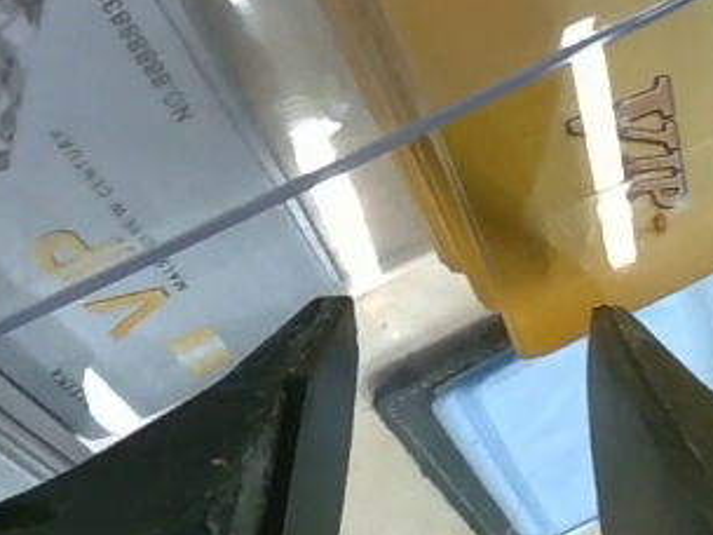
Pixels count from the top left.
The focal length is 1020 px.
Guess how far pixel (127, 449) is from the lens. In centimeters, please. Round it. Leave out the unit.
9
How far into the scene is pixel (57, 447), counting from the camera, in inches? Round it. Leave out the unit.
7
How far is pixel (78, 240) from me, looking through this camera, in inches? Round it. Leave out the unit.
6
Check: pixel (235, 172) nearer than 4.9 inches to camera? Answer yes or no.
no
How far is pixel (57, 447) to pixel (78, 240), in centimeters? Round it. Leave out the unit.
5
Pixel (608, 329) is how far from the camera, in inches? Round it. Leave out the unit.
5
